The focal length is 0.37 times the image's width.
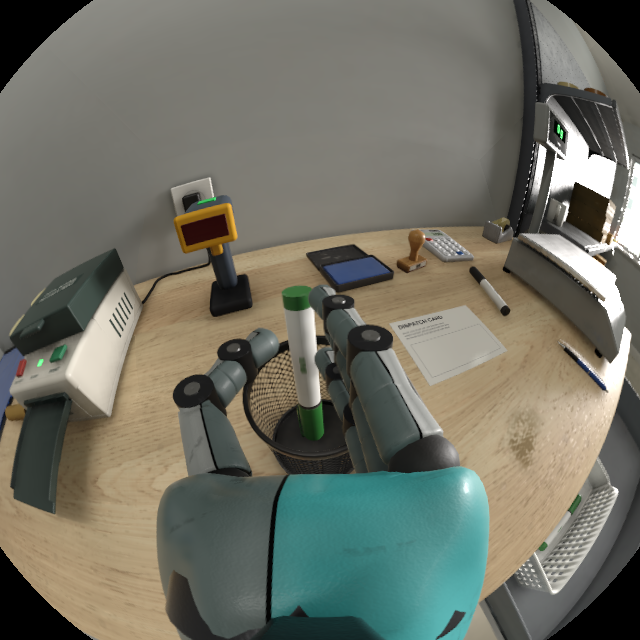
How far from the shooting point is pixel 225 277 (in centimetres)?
33.0

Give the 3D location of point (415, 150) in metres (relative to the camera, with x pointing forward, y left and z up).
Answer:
(0.448, -0.237, 0.420)

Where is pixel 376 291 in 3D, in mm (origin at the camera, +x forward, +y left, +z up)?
(364, -89, 45)

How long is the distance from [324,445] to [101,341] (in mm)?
298

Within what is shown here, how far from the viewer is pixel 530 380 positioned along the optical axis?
215 mm

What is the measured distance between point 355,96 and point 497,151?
54.8 cm

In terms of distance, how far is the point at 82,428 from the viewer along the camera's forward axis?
173 mm

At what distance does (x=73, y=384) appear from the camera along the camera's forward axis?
0.473 ft

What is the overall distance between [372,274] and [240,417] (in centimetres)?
28.9

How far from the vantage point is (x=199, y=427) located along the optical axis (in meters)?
0.063

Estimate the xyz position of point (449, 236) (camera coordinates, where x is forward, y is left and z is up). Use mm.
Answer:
(561, -360, 232)

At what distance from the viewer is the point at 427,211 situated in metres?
0.576

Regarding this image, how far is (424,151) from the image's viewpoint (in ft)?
1.488

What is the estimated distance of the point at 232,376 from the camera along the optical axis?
0.091 meters

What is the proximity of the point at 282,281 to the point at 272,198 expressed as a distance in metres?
0.196

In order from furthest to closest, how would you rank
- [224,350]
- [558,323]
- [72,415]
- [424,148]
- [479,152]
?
[479,152] > [424,148] > [558,323] > [72,415] > [224,350]

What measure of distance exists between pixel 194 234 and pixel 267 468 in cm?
24.6

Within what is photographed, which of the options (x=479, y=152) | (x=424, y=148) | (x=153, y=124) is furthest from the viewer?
(x=479, y=152)

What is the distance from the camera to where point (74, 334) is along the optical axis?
0.176 meters

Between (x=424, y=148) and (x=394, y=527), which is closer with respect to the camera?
(x=394, y=527)

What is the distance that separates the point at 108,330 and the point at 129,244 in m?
0.260

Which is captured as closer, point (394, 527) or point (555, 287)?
point (394, 527)

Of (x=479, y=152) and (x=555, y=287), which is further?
(x=479, y=152)
